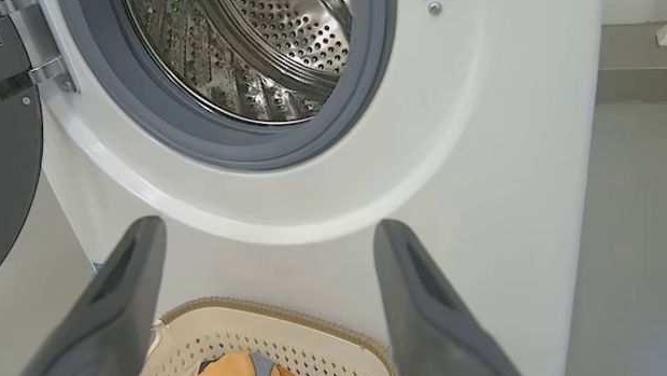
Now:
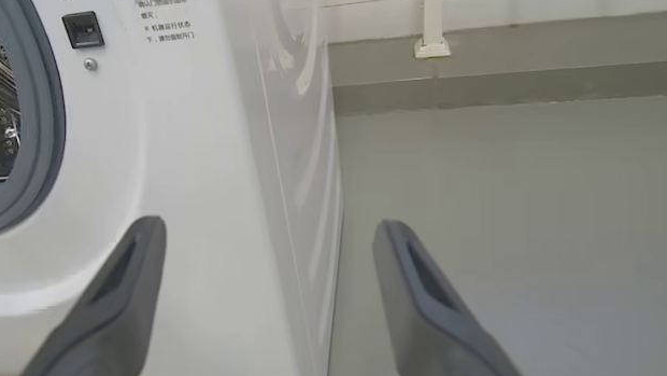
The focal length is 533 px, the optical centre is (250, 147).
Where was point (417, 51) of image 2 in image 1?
[662, 38]
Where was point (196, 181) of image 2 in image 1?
[524, 126]
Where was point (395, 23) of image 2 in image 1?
[630, 8]
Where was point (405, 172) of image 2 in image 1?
[643, 168]
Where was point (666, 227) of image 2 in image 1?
out of view
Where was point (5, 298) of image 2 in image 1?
[279, 229]
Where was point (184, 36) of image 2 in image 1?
out of view
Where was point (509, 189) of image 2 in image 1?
out of view
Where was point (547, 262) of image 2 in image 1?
out of view
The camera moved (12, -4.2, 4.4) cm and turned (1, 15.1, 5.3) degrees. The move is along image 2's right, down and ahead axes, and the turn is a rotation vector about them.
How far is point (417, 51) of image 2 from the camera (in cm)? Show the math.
Match in image 1: (662, 38)
Lens distortion: too large to triangulate
Estimated depth: about 111.4 cm
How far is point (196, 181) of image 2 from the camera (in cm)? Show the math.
Match in image 1: (524, 126)
Lens distortion: small
With the camera's turn undone = (524, 126) rotated by (-1, -15.1, -5.3) degrees = (362, 120)
Shift in x = 362 - 196 = 166 px
Pixels from centre = 362 - 250 = 112 px
Depth = (focal length * move right - pixels from centre * move ahead) / shift = (533 * 12 - 112 * 4.4) / 166 = (6396 - 492.8) / 166 = 5903.2 / 166 = 35.6 cm
